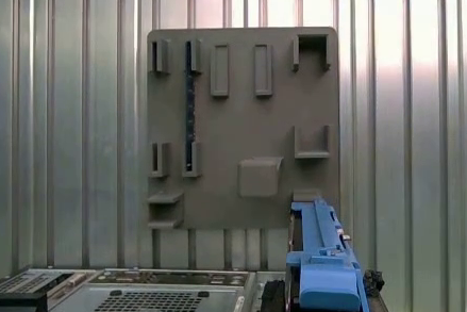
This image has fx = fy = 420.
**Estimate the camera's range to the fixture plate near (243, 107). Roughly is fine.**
Somewhere near 450 millimetres.

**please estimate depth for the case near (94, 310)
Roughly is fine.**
I'd estimate 352 millimetres.

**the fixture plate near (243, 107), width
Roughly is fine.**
Somewhere near 206 millimetres.

